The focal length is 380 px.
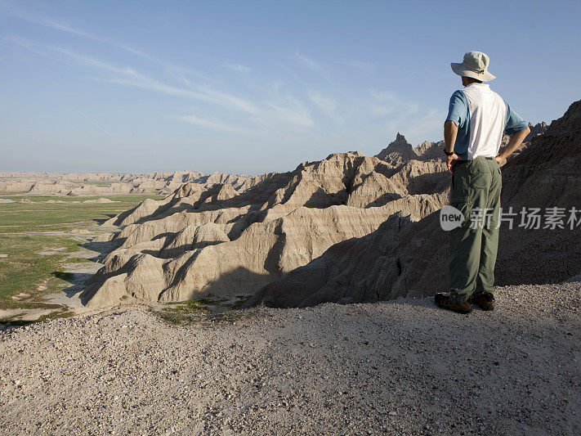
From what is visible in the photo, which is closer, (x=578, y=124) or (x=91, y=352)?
(x=91, y=352)

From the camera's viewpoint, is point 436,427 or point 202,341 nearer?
point 436,427

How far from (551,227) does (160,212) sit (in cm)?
6981

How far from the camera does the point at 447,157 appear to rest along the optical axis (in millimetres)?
4591

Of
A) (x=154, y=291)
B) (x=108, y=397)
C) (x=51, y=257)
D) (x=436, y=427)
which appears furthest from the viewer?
(x=51, y=257)

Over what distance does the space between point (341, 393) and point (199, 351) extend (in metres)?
1.72

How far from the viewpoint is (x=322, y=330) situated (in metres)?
4.69

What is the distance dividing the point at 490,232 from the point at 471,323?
3.92 ft

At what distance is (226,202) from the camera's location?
2475 inches

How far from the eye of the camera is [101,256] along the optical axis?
48924 mm

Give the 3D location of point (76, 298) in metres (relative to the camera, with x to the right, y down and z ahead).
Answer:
(-17.23, 6.52, 30.71)

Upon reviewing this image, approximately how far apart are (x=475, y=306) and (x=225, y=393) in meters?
3.55

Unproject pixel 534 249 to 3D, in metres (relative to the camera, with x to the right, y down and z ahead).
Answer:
(6.99, 0.92, 10.82)

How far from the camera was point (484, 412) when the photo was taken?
298 centimetres

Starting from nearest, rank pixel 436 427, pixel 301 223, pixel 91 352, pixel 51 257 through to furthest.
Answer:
pixel 436 427 → pixel 91 352 → pixel 301 223 → pixel 51 257

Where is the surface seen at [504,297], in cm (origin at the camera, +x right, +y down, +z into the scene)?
(311, 115, 549)

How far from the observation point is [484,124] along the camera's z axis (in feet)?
15.2

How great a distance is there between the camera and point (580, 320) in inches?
183

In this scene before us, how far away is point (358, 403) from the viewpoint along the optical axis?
316cm

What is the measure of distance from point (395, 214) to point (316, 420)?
1942cm

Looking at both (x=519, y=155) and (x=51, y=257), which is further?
(x=51, y=257)

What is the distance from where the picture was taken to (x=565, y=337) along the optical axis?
4197 millimetres

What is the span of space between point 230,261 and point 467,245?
1132 inches
